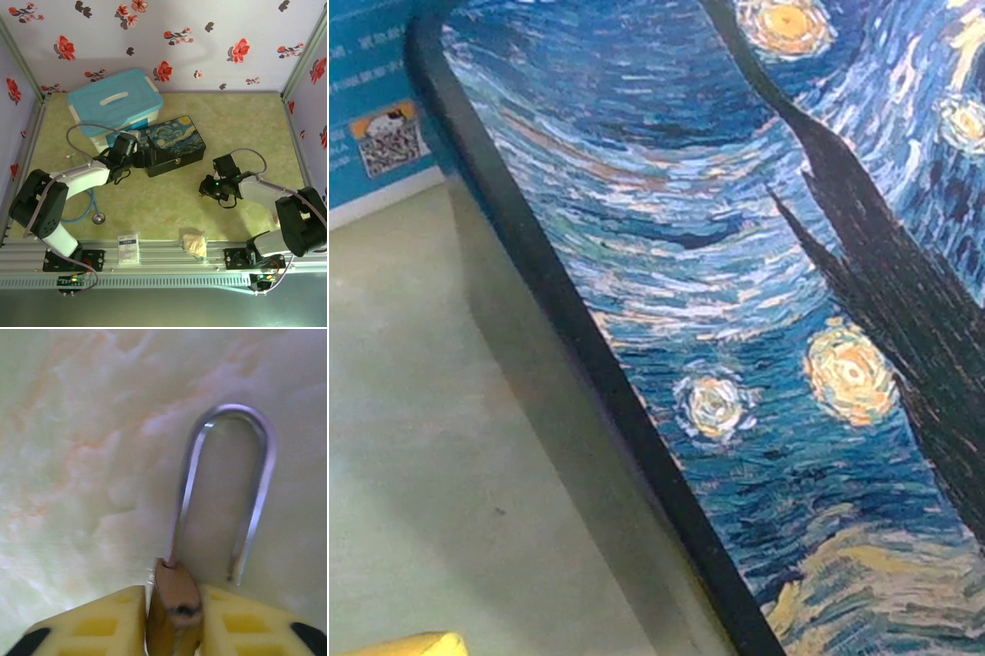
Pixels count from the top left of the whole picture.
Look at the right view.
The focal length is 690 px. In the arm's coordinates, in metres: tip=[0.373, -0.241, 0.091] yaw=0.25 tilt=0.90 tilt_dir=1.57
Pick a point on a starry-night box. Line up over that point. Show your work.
Starry-night box: pixel (980, 340)
Spot straight below the gripper: (759, 624)
Offset right in the picture ≈ 0.032 m
Offset up in the picture ≈ 0.042 m
Picture right, in the arm's axes = (cos(yaw), sin(yaw)) = (cos(0.25), sin(0.25)) = (0.969, 0.247)
Picture up, in the arm's axes = (-sin(yaw), cos(yaw)) = (-0.247, 0.969)
Move = offset right × picture right + offset up × picture up = 0.032 × (0.969, 0.247) + 0.042 × (-0.247, 0.969) = (0.021, 0.049) m
Goal = tip + move = (0.373, -0.241) + (0.021, 0.049) = (0.394, -0.192) m
Distance to move = √(0.021² + 0.049²) = 0.053 m
Lined up before the move (within 0.02 m)? 0.053 ≥ 0.02, so no
